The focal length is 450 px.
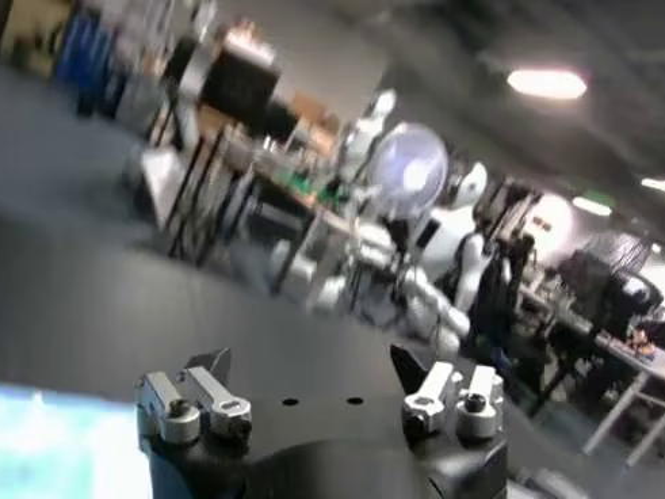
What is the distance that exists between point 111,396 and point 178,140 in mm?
3764

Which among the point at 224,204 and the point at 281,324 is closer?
the point at 281,324

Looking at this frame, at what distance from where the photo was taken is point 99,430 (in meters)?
0.303

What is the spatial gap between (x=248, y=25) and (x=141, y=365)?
7.428 metres

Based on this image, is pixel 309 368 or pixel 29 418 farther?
pixel 309 368

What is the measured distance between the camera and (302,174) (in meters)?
3.243

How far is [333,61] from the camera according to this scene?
22.399 ft

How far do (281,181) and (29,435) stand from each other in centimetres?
182.9

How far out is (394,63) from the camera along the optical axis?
6.684 m

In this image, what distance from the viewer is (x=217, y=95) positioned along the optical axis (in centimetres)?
211.0

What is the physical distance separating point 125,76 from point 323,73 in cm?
289.3

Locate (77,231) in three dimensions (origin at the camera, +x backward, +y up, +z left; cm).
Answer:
(-233.8, 10.1, 140.3)

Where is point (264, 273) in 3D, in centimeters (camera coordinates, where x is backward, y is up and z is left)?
(-329.9, -17.6, 51.0)

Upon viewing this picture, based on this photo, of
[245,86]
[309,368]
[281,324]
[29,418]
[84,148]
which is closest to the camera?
[29,418]

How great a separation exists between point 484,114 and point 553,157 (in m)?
1.113

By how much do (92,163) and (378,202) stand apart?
2.911 metres

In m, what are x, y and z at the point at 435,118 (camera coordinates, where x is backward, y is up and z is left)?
(-6.701, 1.923, -1.500)

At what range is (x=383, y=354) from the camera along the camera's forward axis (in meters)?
0.703

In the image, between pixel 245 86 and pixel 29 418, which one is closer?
pixel 29 418

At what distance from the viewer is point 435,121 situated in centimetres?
670.4

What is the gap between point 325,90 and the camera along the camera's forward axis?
693.6 centimetres

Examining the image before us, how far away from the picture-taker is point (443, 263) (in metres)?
2.074

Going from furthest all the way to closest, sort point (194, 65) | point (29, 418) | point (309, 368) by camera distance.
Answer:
point (194, 65) > point (309, 368) > point (29, 418)
